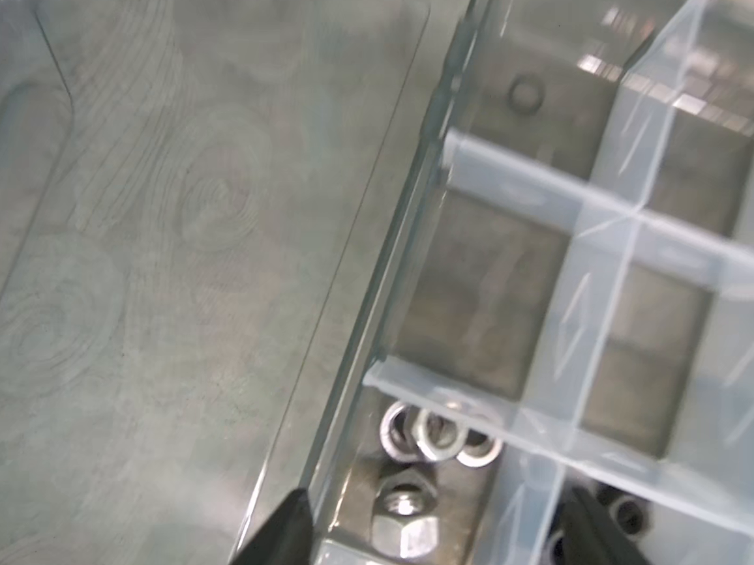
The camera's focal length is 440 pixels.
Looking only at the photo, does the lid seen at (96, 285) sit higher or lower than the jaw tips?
higher
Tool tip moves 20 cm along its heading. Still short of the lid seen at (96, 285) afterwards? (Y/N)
N
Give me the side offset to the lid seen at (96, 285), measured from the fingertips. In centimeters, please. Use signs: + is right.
-14.1
